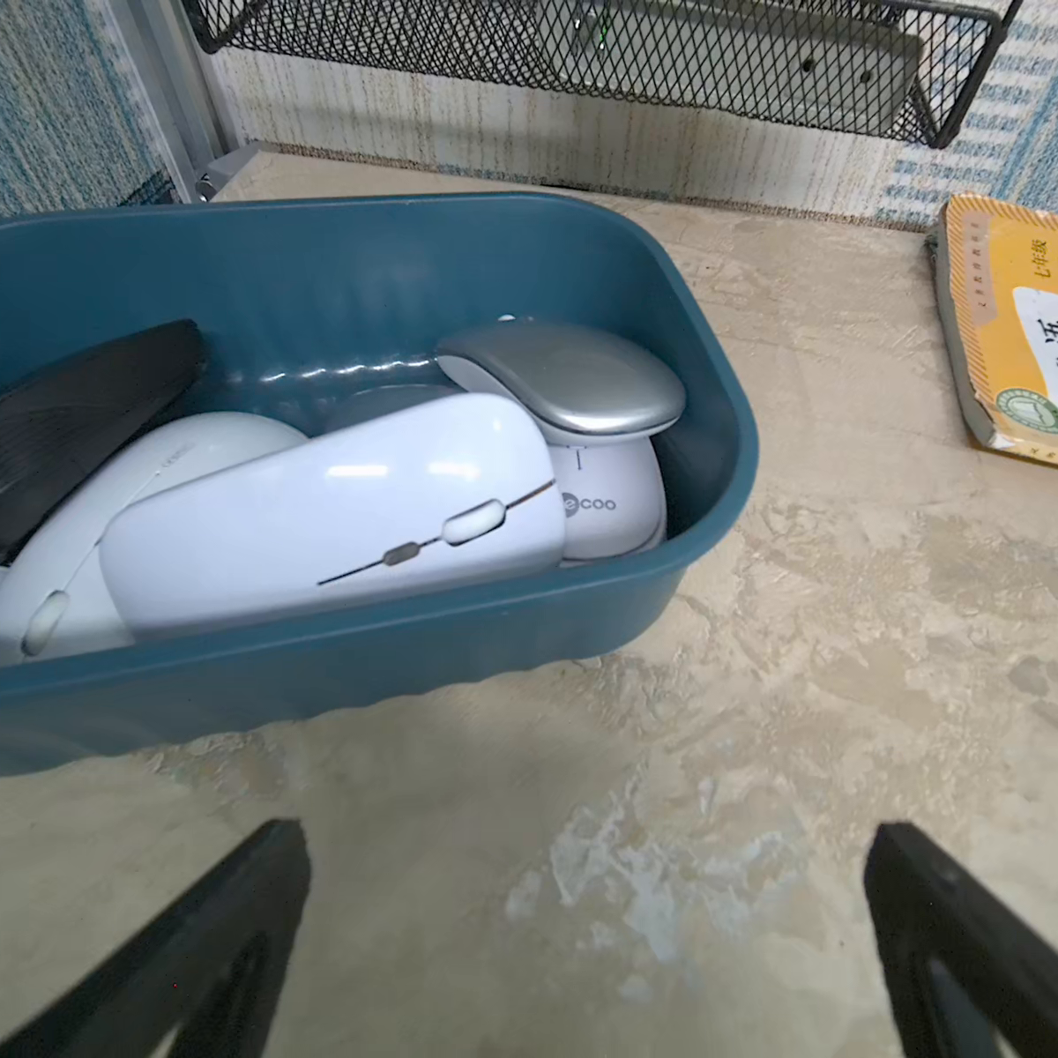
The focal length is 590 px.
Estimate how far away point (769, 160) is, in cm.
36.4
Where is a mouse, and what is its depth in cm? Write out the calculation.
Pixel: (406, 504)
Edges: (100, 553), (553, 473)
Size in pixels = sqrt((553 - 100)**2 + (553 - 473)**2) = 460 px
Actual size ~ 10.5 cm
Depth = focal length * actual size / size in pixels = 590 * 10.5 / 460 = 13.5 cm
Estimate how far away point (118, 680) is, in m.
0.112
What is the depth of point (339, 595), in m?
0.139
